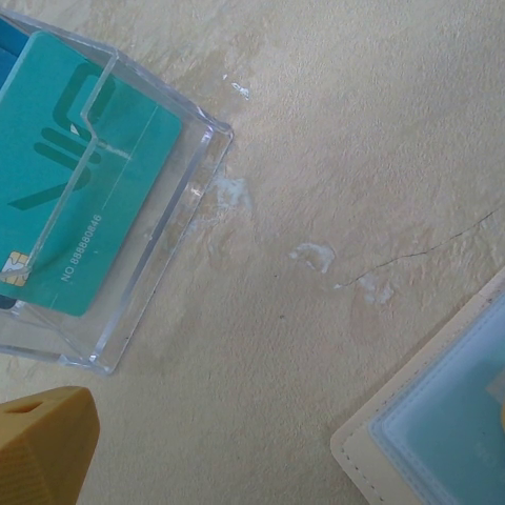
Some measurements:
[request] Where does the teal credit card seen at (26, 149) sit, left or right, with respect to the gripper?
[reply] left
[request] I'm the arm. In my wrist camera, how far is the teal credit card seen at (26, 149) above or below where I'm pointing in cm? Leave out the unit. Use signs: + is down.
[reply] -4.2
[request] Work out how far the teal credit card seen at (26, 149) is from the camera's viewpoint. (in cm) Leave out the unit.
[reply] 13.7
